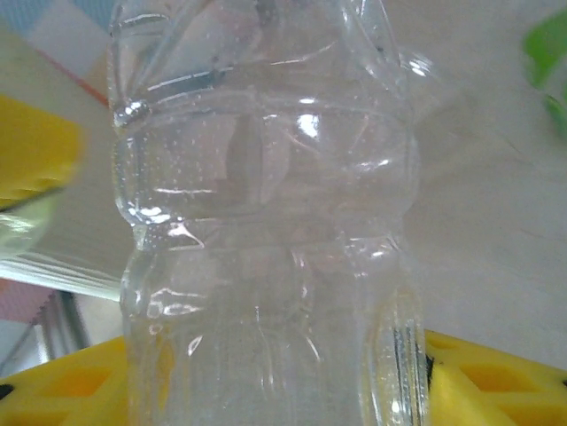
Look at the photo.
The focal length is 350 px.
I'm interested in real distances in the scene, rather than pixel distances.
Prompt: How far would I have to move to get from point (50, 174) to point (68, 276) in a straight line?
Response: Around 29.5 cm.

Prompt: checking depth order, point (14, 60) or point (429, 288) nearer the camera?
Response: Point (429, 288).

Prompt: Is the camera more than 20 cm away from point (68, 276)? Answer yes or no.
Response: Yes.

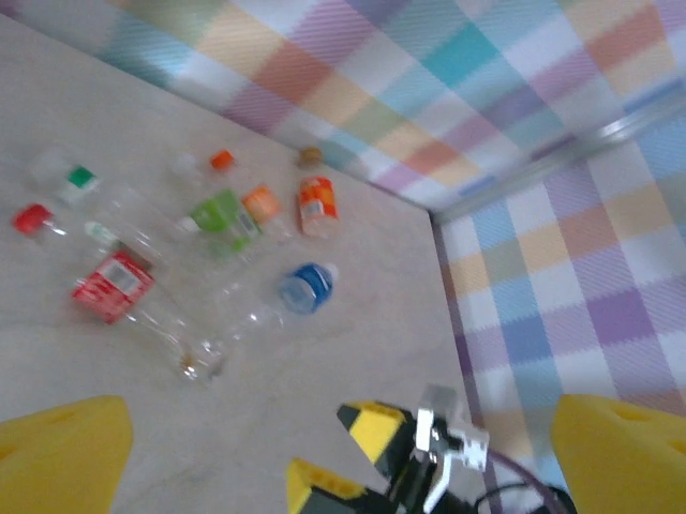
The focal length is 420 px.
Prompt: How far would I have to move to get from point (530, 194) to point (309, 231) in a straight line?
Response: Around 53.6 cm.

Prompt: checking depth order, point (475, 412) or point (306, 239) nearer the camera?
Response: Point (306, 239).

Prompt: Is the camera more than 92 cm away from point (309, 231)? Answer yes or no.
Response: No.

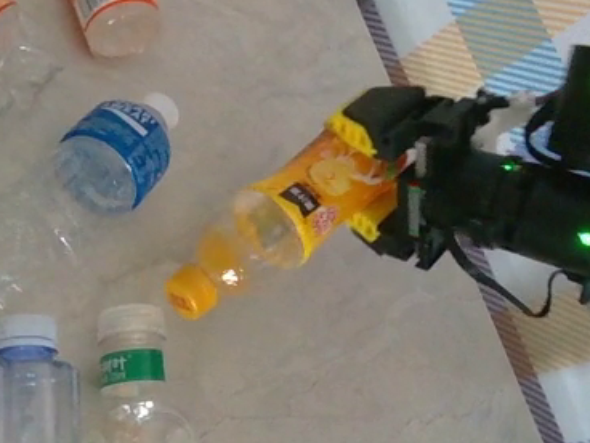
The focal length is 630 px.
Prompt: How far would I have to move to get from point (339, 177) to point (252, 336) in a straight line?
Response: Around 14.5 cm.

Prompt: checking depth order, point (252, 336) or point (355, 262) nearer the camera?
Response: Point (252, 336).

Prompt: Is the camera more than 90 cm away from point (170, 230)? Answer yes or no.
Response: No.

